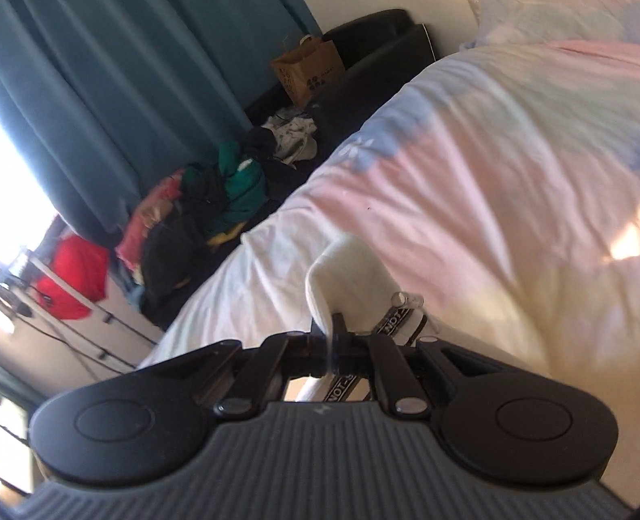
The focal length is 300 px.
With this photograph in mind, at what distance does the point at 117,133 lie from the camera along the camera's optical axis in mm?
956

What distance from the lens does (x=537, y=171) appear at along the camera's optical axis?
253 millimetres

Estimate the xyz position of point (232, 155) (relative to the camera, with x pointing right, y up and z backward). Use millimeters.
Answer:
(-291, 344, -927)

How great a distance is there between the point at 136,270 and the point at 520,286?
45.48 inches

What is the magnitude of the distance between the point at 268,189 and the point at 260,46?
805 millimetres

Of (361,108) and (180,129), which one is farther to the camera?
(180,129)

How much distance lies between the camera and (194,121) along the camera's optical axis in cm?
111.9

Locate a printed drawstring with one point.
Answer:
(396, 316)

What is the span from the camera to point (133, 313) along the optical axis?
106.1cm

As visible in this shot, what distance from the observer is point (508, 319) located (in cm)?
19.9

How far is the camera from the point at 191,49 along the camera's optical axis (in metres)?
0.985

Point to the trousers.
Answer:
[351,276]

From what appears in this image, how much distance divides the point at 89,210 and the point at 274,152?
31.95 inches

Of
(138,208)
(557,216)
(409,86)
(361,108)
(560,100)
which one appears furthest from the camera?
(138,208)

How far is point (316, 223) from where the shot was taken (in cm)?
37.4

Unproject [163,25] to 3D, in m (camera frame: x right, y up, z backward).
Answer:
(-0.697, 1.020, -0.885)

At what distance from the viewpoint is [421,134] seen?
1.207 feet

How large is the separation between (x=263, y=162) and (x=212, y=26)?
32.27 inches

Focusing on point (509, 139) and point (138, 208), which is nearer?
point (509, 139)
